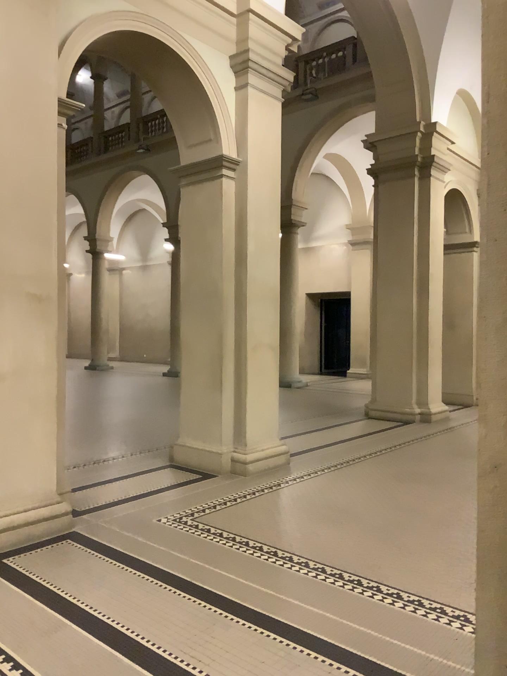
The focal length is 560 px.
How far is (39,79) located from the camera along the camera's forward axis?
3988 mm

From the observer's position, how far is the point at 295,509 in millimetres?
4496

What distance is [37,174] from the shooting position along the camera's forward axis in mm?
3961

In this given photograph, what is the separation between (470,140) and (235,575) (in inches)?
107

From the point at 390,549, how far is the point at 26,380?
2.73 m

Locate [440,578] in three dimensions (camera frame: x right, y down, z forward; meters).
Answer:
(1.10, 1.44, 3.28)

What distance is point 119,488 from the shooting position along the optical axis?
4.95 metres

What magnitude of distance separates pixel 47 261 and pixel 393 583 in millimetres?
3071

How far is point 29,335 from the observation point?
393 centimetres

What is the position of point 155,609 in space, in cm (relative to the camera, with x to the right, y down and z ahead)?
(-50, 146, 294)

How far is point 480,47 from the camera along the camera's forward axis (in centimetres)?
160

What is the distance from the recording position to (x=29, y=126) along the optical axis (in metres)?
3.93

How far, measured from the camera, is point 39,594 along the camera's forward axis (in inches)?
122

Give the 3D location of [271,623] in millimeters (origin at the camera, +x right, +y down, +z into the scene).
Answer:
(98, 1459, 2807)

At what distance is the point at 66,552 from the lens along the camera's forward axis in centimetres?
365

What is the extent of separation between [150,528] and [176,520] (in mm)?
236
